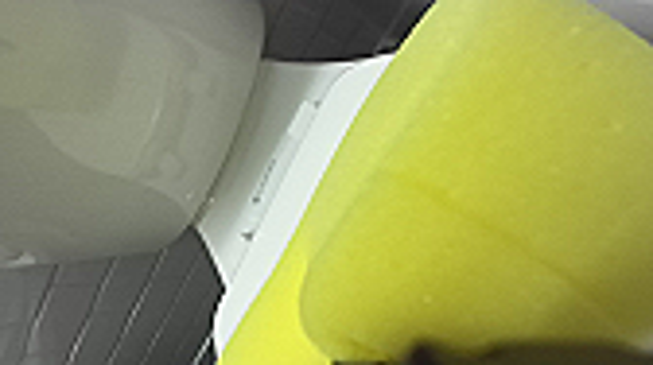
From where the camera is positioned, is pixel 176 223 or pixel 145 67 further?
pixel 176 223

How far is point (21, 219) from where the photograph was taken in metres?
0.286

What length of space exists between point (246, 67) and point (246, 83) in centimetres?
1.5

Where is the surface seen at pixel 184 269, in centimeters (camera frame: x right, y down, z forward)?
(-27.2, 17.3, 69.7)

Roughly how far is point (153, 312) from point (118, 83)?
1.917 feet

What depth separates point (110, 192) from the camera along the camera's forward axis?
0.316 metres

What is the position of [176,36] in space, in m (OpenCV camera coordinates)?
(-0.121, -0.129, 0.292)

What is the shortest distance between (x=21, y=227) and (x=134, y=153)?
0.364 ft

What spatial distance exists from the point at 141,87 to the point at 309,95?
0.146 m

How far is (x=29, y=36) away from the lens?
0.752ft

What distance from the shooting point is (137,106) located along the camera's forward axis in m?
0.295

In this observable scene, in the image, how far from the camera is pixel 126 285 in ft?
2.054

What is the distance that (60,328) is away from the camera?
0.587 metres

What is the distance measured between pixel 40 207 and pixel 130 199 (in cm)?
6.9

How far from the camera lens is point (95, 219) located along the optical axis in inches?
12.78

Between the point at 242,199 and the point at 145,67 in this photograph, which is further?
the point at 242,199

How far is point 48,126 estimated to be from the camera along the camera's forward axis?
26.0 centimetres

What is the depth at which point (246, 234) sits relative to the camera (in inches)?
13.63

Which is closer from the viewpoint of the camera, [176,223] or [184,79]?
[184,79]

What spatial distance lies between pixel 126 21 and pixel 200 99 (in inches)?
3.35

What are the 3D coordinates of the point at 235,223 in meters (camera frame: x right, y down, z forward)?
(-0.088, 0.040, 0.363)
